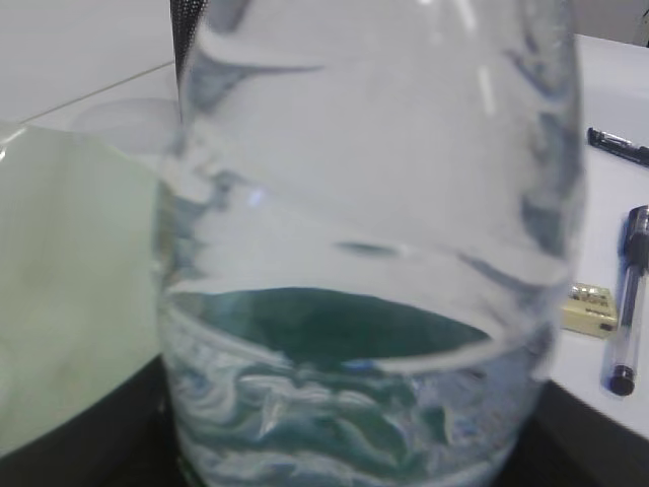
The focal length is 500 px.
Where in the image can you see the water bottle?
(365, 255)

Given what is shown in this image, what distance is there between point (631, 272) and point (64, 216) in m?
0.28

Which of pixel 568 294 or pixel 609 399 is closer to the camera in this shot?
pixel 609 399

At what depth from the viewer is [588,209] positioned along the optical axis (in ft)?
1.07

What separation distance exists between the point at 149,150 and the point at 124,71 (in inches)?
6.06

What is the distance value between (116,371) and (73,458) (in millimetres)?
127

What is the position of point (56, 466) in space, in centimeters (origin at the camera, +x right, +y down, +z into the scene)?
(-3.5, 3.1, 6.5)

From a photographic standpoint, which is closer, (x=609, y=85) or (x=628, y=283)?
(x=628, y=283)

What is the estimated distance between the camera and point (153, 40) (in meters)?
0.52

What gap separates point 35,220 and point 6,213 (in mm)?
13

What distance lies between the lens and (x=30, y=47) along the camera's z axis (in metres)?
0.47

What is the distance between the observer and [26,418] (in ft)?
0.55

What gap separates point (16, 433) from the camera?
16.3 cm

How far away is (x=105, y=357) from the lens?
0.620 ft

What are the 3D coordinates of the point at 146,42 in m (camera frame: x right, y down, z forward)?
(-0.182, -0.189, 0.511)

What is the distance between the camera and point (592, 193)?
34.5cm

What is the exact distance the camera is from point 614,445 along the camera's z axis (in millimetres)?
70

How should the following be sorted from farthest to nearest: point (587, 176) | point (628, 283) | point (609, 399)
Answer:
1. point (587, 176)
2. point (628, 283)
3. point (609, 399)
